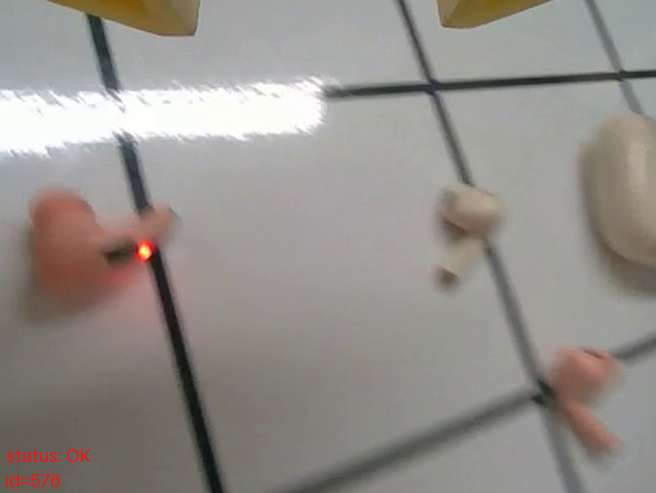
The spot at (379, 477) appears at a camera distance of 15.9 centimetres.
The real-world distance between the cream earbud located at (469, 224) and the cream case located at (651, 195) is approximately 6.6 centimetres.
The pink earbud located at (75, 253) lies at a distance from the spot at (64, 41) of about 5.7 centimetres.
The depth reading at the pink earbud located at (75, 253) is 13.2 centimetres.
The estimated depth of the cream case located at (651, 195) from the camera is 20.6 centimetres.
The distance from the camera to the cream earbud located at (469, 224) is 18.8 centimetres.
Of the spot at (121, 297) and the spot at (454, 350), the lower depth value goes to the spot at (121, 297).
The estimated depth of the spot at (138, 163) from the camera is 15.5 centimetres.
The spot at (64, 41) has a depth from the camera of 15.5 centimetres.
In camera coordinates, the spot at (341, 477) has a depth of 15.5 centimetres.
